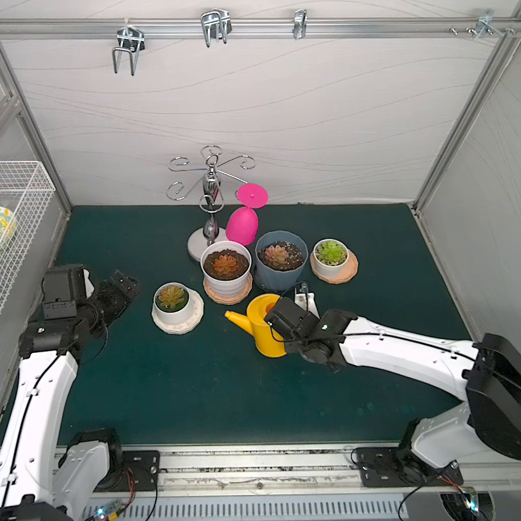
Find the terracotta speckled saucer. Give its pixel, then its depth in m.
(223, 301), 0.998 m
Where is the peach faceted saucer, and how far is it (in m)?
(351, 268), 1.079 m
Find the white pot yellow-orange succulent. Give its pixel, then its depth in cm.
(173, 301), 92.1 cm
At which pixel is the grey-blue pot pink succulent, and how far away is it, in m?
(279, 256), 0.980 m
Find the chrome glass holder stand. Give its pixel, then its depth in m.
(210, 179), 0.910 m
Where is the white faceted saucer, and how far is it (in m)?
(197, 314), 0.983 m
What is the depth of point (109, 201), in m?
1.29
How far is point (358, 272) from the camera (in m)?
1.06
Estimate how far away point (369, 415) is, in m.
0.83
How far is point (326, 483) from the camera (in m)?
0.74
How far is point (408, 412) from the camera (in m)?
0.83
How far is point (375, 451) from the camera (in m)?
0.77
